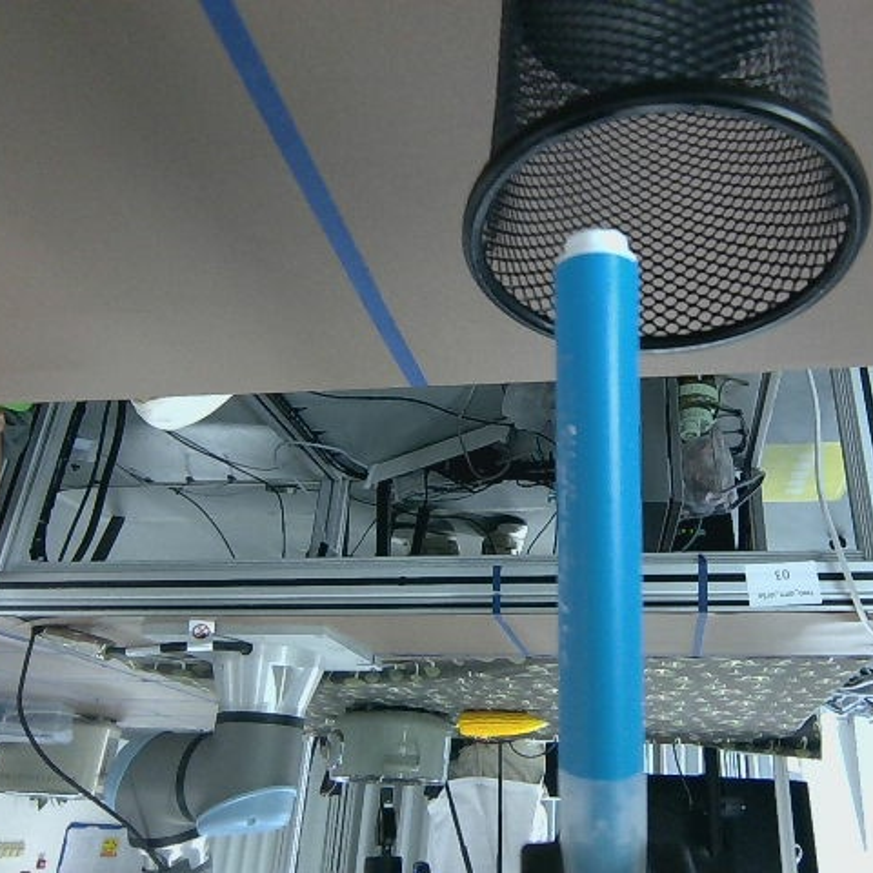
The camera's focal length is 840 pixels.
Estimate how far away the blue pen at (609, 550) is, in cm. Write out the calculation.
True span ≈ 1.4 cm
Edges: (559, 551), (640, 550)
Span in pixels = √((640 − 559)² + (551 − 550)²) = 81 px
Depth = focal length × true span ÷ span in pixels = 840 × 1.4 ÷ 81 = 14.5 cm
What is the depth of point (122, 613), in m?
1.078
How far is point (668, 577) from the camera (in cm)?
100.9
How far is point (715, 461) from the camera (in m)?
2.063
